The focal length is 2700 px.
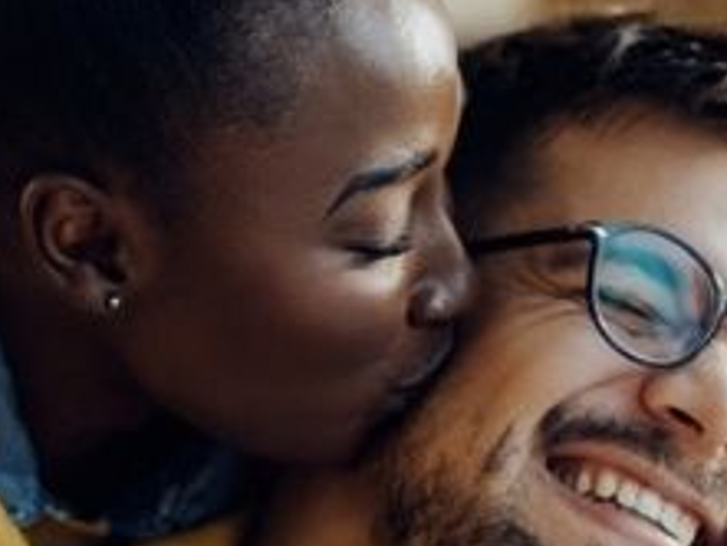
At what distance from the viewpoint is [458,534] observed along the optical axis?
4.00 feet

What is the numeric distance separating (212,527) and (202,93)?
0.33 m

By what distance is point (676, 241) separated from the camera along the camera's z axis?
1244mm

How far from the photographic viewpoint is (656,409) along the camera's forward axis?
4.01 feet

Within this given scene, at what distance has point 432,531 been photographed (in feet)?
4.03

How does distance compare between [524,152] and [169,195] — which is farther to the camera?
[524,152]

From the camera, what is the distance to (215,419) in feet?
3.69

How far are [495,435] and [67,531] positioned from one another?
0.21 meters

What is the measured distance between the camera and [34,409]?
1187mm

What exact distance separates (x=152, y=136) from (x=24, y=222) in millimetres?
73

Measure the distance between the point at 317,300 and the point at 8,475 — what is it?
0.18 m

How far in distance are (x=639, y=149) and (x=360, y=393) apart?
0.78 feet

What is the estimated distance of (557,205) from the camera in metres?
1.29

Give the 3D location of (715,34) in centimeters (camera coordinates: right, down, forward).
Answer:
(18, -12, 135)

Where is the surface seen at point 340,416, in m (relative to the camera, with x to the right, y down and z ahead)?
(-0.01, 0.06, 1.14)

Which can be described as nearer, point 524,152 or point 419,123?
point 419,123

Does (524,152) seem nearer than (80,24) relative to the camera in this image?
No

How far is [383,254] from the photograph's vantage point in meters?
1.10

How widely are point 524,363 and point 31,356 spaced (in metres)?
0.22

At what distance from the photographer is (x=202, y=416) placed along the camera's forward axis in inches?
44.3

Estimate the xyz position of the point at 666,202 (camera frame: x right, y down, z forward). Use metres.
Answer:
(0.14, -0.03, 1.28)
